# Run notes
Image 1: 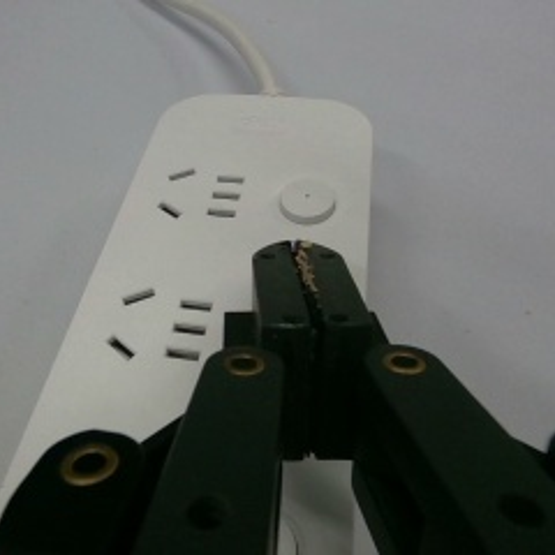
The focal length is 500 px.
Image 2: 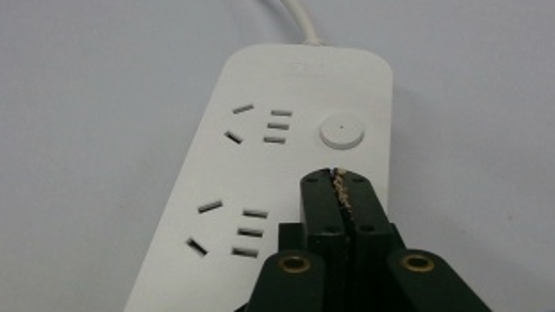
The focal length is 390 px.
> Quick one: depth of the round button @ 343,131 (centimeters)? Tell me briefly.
I'd say 13.2 centimeters.
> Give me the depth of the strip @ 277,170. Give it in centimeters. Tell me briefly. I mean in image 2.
12.6 centimeters, roughly.
